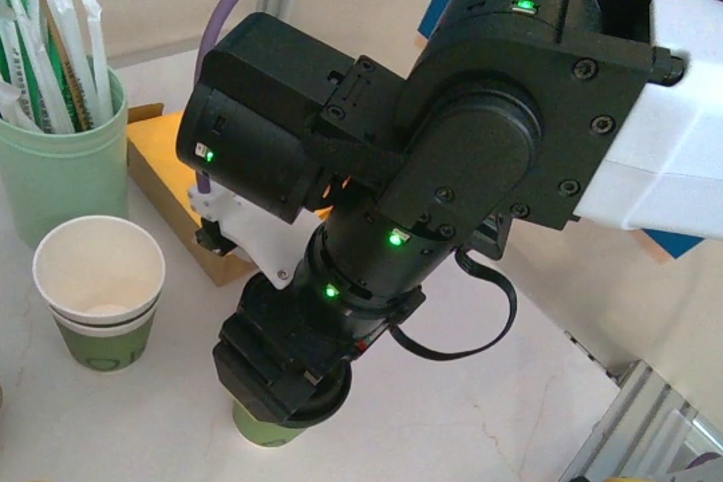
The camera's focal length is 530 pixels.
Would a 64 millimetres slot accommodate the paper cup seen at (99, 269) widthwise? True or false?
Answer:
false
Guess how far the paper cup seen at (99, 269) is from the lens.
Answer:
430 millimetres, roughly.
